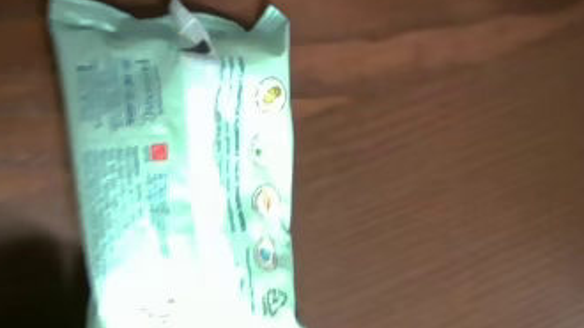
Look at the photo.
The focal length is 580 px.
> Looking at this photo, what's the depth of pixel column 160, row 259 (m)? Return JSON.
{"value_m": 0.179}
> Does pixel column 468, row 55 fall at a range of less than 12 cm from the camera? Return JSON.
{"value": false}
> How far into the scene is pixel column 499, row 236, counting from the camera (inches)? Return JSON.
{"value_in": 10.9}
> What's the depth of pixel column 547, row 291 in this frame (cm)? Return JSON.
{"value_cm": 29.3}
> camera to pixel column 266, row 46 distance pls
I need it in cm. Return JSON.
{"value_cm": 19.8}
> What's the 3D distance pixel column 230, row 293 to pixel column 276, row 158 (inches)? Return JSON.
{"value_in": 1.9}
